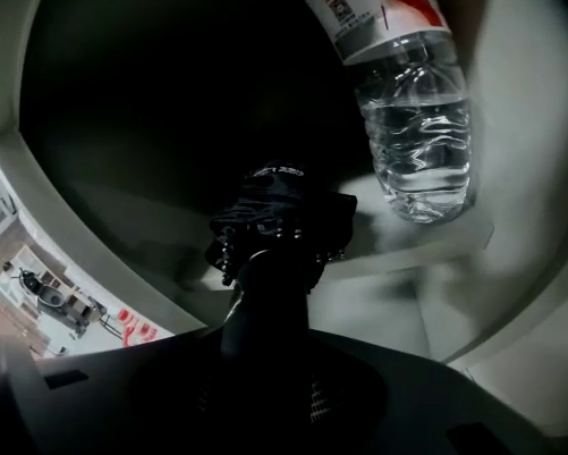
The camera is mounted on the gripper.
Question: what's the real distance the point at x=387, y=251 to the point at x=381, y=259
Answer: Estimated: 0.7 cm.

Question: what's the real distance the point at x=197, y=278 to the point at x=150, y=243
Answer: Estimated: 5.8 cm.

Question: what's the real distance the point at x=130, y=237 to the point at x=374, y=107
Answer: Estimated: 19.8 cm.

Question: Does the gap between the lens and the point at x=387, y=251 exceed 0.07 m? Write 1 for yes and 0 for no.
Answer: 1

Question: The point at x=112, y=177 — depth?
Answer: It's 9.9 cm away.

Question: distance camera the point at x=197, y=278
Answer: Depth: 15.6 cm.

